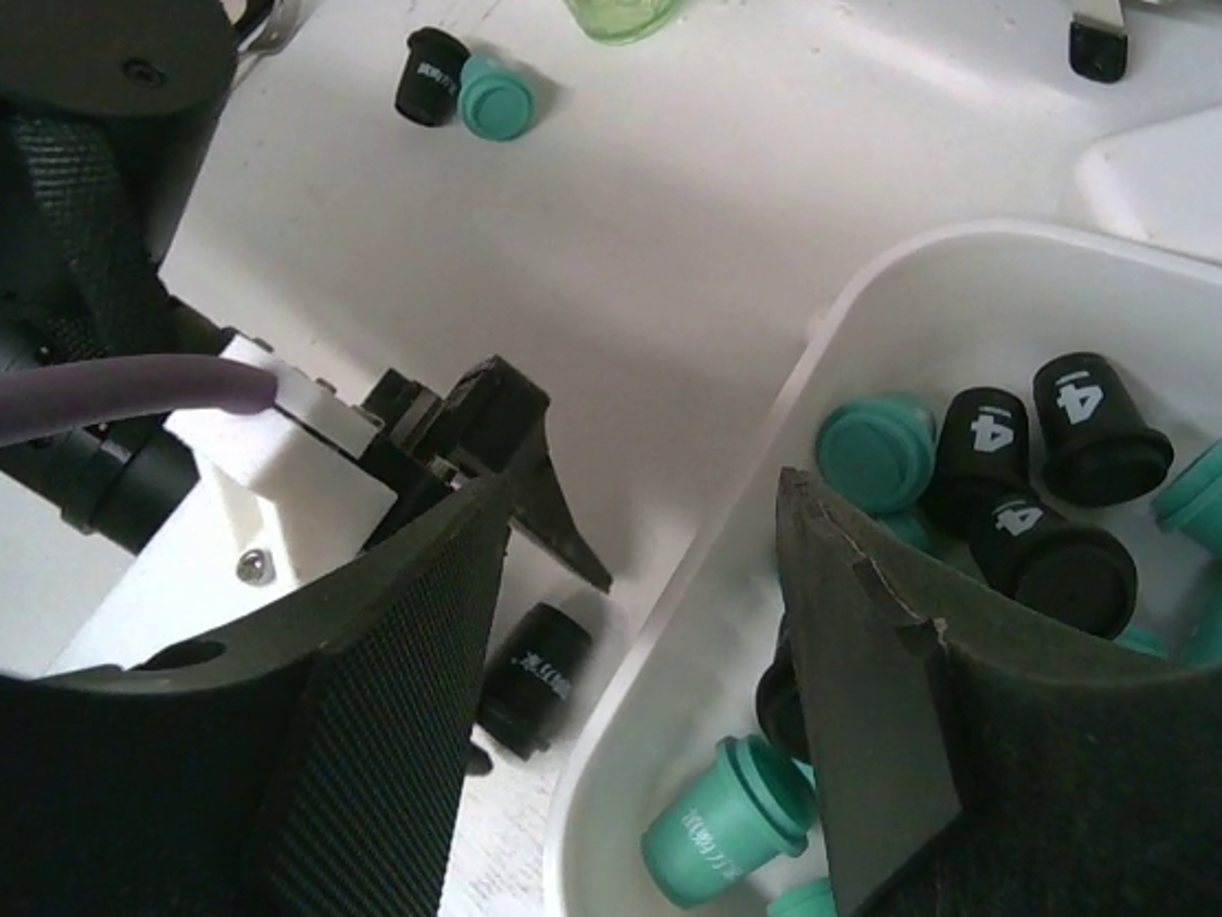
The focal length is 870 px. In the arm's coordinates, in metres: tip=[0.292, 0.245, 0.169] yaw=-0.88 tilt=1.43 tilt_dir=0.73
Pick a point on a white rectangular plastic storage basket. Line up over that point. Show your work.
White rectangular plastic storage basket: pixel (1218, 350)
Going straight down, the gripper lands at: (763, 693)
Offset right in the image ≈ 0.145 m
Offset up in the image ≈ 0.076 m
Image right, in the arm's axes = (cos(yaw), sin(yaw)) = (cos(-0.88), sin(-0.88)) = (0.637, -0.771)
Image up, in the arm's axes = (-sin(yaw), cos(yaw)) = (0.771, 0.637)
Move = offset right * image right + offset up * image up = 0.145 * (0.637, -0.771) + 0.076 * (0.771, 0.637) = (0.151, -0.063) m
Goal = tip + move = (0.292, 0.245) + (0.151, -0.063) = (0.443, 0.182) m
Length of the move = sqrt(0.151^2 + (-0.063)^2) = 0.164 m
Lined up to begin with (within 0.02 m)? 0.164 >= 0.02, so no
